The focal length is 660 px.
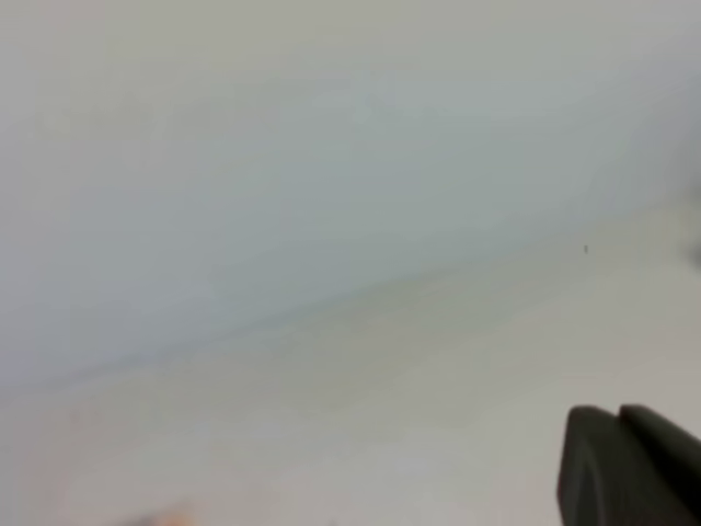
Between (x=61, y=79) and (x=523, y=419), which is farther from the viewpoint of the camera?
(x=523, y=419)

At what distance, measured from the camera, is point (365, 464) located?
48.9cm

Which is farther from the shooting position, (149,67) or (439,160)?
(439,160)

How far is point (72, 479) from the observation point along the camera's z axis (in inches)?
20.73

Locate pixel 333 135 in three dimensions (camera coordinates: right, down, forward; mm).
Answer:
(-3, -101, 459)

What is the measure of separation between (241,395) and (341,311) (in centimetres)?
11.1

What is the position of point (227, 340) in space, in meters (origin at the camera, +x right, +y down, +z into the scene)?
(-0.097, 0.051, 0.584)

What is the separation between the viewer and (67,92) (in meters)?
0.40

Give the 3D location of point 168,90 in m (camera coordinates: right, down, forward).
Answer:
(-0.103, -0.117, 0.407)

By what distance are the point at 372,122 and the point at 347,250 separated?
12.1 cm

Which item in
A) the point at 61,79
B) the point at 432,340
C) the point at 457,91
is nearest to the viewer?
the point at 61,79

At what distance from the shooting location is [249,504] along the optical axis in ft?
1.60

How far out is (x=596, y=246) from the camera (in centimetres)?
57.6

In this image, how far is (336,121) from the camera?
45.1 centimetres

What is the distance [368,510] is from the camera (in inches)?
18.41

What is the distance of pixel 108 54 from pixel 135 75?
19 millimetres

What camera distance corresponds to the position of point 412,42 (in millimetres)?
418

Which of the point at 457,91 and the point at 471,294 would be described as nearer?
the point at 457,91

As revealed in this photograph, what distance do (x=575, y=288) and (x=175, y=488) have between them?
355 millimetres

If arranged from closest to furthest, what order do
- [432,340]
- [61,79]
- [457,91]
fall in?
[61,79] → [457,91] → [432,340]

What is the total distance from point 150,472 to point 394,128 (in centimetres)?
31.8

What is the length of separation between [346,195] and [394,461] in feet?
0.66

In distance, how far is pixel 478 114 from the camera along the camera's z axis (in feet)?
1.56
